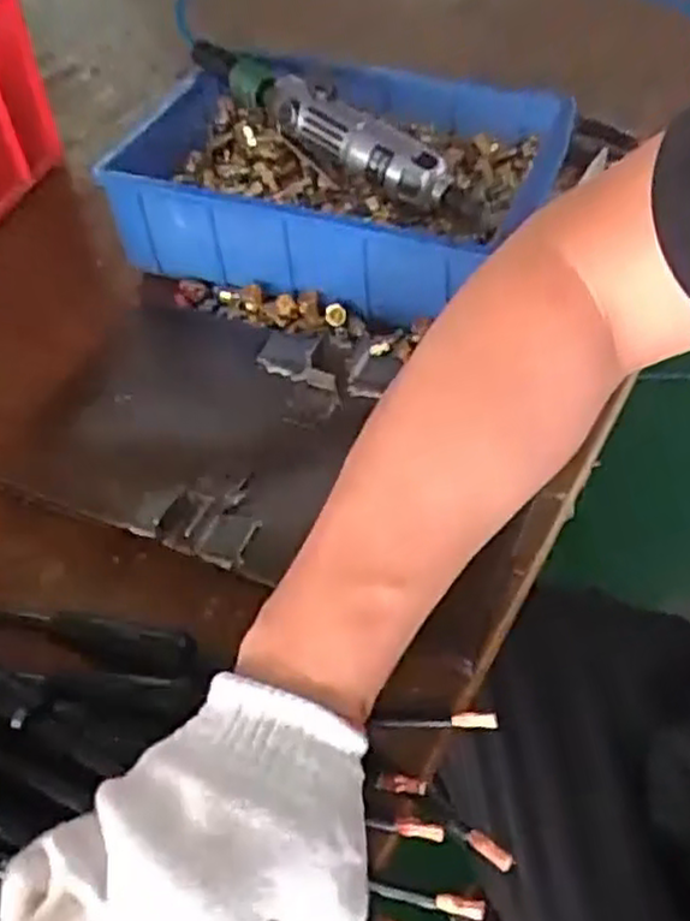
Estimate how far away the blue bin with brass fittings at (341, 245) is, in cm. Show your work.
Edges: (99, 160), (523, 221)
True span ≈ 31.3 cm
Apparent span = √((523 − 99)² + (221 − 160)²) = 428 px
Focal length ≈ 860 px
Depth = focal length × true span / apparent span = 860 × 31.3 / 428 = 62.9 cm
